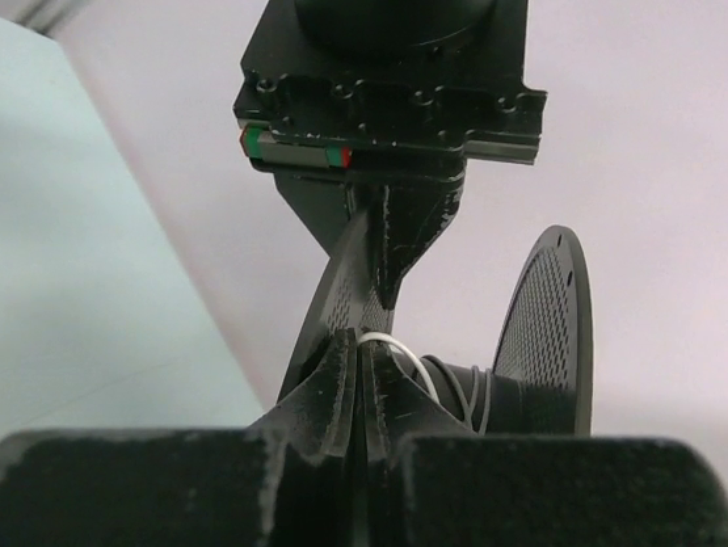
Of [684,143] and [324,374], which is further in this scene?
[684,143]

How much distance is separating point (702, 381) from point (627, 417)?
76 mm

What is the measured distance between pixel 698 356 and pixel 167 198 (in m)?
0.59

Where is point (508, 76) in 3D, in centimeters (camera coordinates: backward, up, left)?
(-13.2, 5.1, -3.7)

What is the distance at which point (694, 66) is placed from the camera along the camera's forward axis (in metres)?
0.46

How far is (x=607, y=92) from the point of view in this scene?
48.6 centimetres

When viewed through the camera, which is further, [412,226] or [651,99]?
[651,99]

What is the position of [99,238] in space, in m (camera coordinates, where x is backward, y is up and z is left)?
(-0.509, 0.035, 0.265)

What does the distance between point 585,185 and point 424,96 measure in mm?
418

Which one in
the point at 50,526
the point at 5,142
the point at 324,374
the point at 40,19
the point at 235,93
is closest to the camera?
the point at 50,526

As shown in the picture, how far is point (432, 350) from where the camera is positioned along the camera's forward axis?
54.5 cm

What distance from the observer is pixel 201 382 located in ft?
1.72

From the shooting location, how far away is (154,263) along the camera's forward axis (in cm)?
56.4

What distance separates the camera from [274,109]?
13.7 cm

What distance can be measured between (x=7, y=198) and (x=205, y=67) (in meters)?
0.27

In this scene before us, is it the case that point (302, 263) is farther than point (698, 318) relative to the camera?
Yes

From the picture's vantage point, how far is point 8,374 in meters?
0.35

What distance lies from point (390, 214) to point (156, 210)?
52.3 centimetres

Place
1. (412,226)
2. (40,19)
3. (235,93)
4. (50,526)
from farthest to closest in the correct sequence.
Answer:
(40,19) > (235,93) > (412,226) > (50,526)

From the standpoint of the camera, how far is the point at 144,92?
61.3 centimetres

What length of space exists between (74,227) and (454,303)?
38.2 centimetres

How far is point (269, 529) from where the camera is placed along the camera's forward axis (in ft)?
0.11

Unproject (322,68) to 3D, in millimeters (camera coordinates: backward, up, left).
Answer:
(-132, 53, 11)
